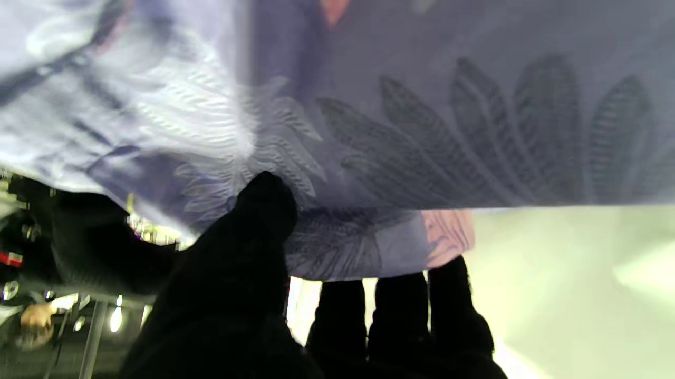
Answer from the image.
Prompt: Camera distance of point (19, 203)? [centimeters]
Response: 19.4 centimeters

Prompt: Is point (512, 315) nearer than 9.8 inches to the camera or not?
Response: no

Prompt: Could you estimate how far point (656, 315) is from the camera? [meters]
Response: 0.453 meters

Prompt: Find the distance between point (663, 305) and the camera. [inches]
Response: 17.8 inches

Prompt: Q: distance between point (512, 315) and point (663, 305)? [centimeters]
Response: 21.8 centimeters

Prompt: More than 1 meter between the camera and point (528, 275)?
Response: no

